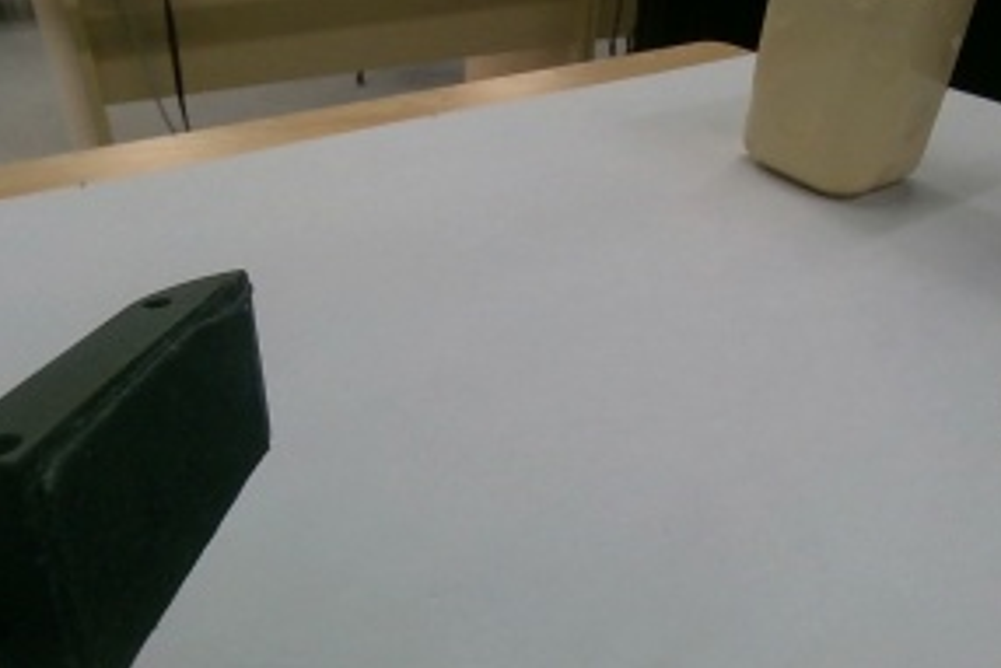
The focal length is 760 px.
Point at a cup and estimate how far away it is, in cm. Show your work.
Pixel: (862, 29)
Edges: (762, 52), (942, 97)
Apparent size = sqrt((942 - 762)**2 + (97 - 52)**2) = 186 px
Physical size ~ 9.8 cm
Depth = focal length * physical size / apparent size = 760 * 9.8 / 186 = 40.0 cm
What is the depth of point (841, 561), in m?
0.21
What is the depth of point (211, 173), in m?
0.39
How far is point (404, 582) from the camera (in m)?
0.20
